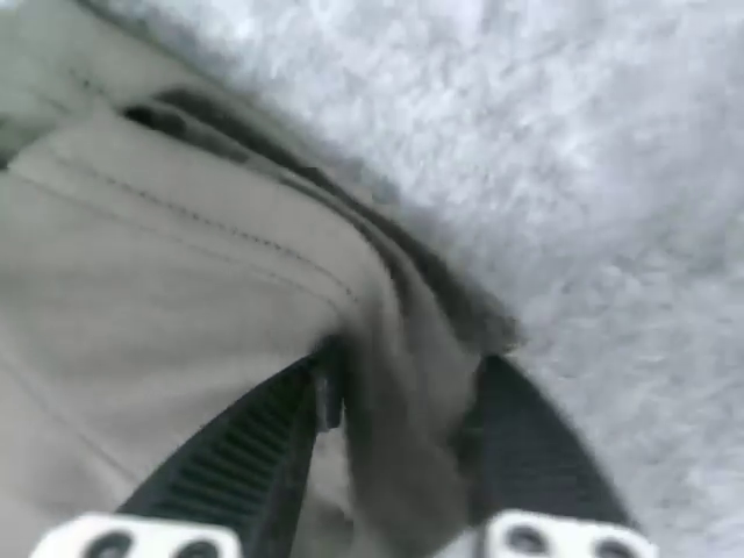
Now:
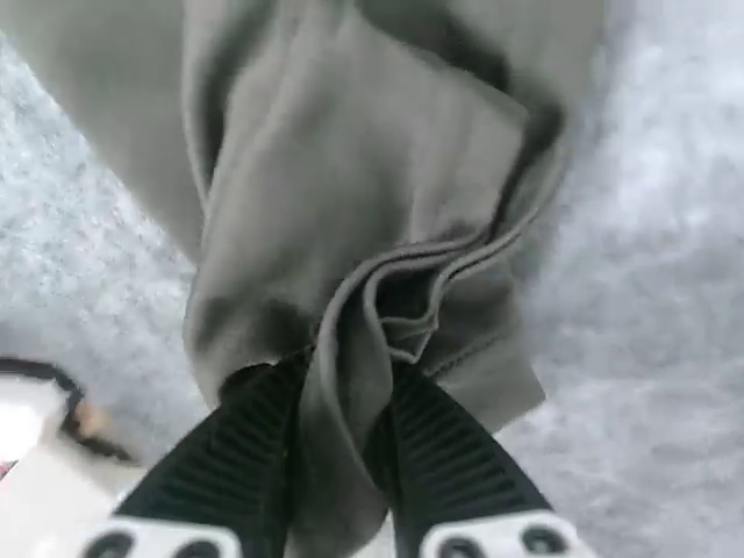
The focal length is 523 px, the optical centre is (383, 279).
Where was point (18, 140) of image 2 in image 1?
out of view
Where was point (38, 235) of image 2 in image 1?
out of view
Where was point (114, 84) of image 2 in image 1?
out of view
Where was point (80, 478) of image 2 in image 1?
out of view
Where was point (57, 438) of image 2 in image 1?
out of view
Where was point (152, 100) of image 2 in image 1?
out of view
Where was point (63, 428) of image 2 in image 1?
out of view
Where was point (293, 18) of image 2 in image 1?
out of view
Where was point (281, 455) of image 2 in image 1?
on the gripper
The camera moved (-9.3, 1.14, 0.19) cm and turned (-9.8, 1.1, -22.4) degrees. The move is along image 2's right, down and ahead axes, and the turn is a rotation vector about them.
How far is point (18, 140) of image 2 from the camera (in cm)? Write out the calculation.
In image 1: out of view, so can't triangulate
Depth ~ 15.9 cm
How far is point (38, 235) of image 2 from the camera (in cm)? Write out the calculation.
In image 1: out of view, so can't triangulate
Depth ~ 17.9 cm
